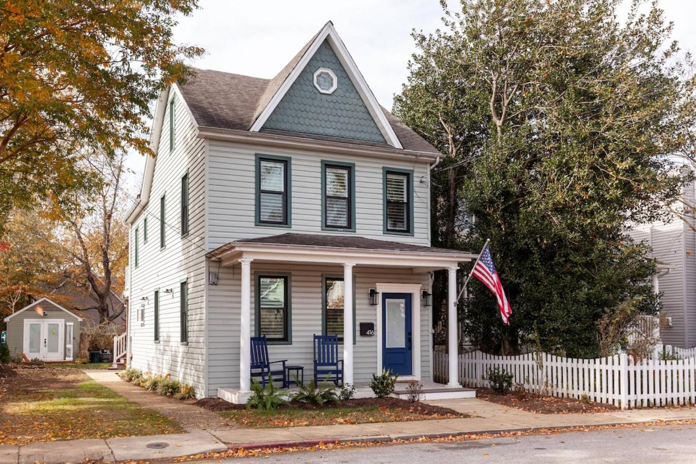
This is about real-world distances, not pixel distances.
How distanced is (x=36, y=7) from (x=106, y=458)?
8.34 meters

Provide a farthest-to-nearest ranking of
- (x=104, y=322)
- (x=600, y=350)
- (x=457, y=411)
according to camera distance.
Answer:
(x=104, y=322) → (x=600, y=350) → (x=457, y=411)

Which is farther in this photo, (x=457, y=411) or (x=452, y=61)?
(x=452, y=61)

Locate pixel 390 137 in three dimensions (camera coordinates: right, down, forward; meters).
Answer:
(1.14, -2.50, 17.36)

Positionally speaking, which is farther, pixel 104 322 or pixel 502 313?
pixel 104 322

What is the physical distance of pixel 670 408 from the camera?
13.9m

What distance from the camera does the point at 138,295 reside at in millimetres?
24703

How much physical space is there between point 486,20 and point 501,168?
4451mm

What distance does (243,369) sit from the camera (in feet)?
45.3

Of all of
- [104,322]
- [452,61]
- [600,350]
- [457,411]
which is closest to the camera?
[457,411]

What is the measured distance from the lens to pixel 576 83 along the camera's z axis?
1720 centimetres

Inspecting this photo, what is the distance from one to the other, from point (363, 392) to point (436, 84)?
10.1m

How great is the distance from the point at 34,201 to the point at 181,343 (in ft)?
18.8

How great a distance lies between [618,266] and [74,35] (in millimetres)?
14029

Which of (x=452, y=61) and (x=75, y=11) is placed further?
(x=452, y=61)

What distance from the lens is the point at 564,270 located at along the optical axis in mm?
16750

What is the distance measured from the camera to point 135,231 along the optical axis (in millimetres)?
25828

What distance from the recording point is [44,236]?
37375mm

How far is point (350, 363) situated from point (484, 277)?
3649 mm

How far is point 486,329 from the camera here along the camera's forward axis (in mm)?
18359

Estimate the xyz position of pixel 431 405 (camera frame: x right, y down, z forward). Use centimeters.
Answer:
(181, 374, 1420)

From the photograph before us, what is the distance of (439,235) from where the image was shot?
20172 mm

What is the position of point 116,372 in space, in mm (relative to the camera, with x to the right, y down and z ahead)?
(-9315, 5653, 26438)
